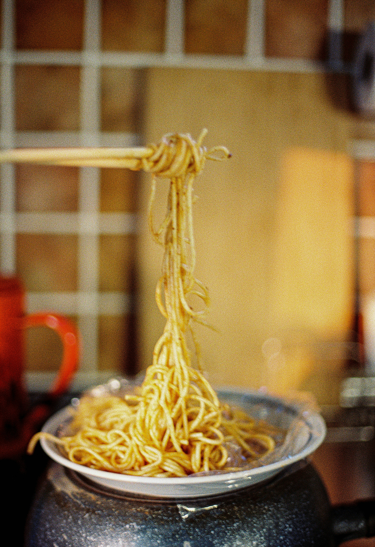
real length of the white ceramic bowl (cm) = 19.0
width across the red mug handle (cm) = 5.3
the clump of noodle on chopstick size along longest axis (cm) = 26.3
